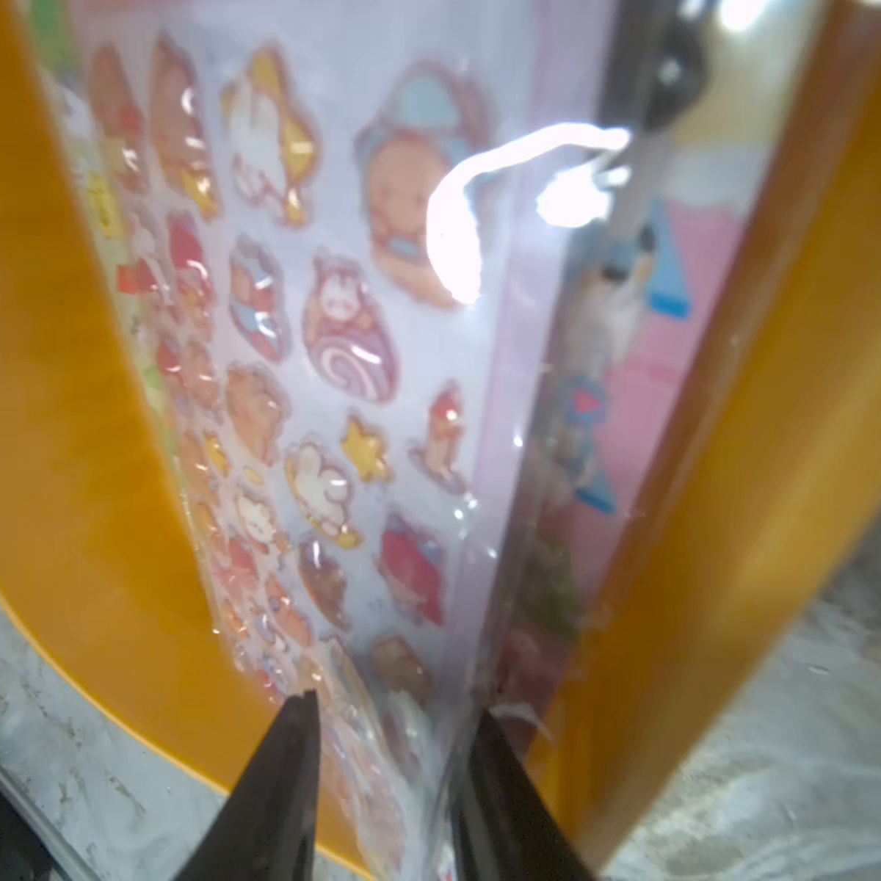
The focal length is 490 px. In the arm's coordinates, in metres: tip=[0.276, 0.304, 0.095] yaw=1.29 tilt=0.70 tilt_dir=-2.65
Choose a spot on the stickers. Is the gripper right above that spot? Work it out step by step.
Stickers: at (337, 343)
Where the gripper would land: (507, 606)
Offset right in the image ≈ 0.005 m, ignoring height (the point only appears left of the landing spot because of the viewpoint)
Offset up in the image ≈ 0.064 m
Image right, in the arm's axes = (cos(yaw), sin(yaw)) = (cos(1.29), sin(1.29)) = (0.277, 0.961)
Image up, in the arm's axes = (-sin(yaw), cos(yaw)) = (-0.961, 0.277)
Move = offset right × image right + offset up × image up = 0.005 × (0.277, 0.961) + 0.064 × (-0.961, 0.277) = (-0.060, 0.023) m
New position = tip + move = (0.276, 0.304) + (-0.060, 0.023) = (0.216, 0.327) m
Distance to move = √((-0.060)² + 0.023²) = 0.064 m
Lined up (within 0.02 m)? 0.064 ≥ 0.02, so no
